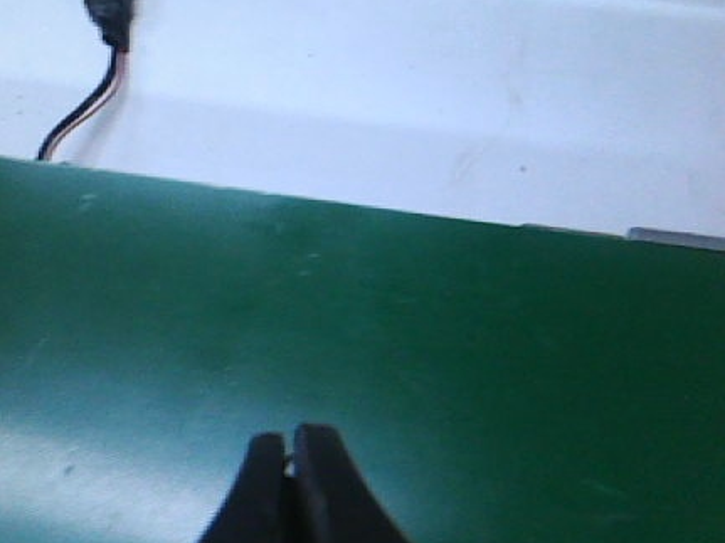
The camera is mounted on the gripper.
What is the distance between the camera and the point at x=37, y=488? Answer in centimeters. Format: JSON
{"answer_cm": 24.9}

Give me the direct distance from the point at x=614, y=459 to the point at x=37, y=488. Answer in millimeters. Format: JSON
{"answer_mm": 174}

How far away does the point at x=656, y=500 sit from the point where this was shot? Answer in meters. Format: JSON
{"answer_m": 0.248}

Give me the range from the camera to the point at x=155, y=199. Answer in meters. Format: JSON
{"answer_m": 0.283}

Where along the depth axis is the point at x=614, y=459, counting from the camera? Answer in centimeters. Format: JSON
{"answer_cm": 25.2}

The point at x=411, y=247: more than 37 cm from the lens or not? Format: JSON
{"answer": false}

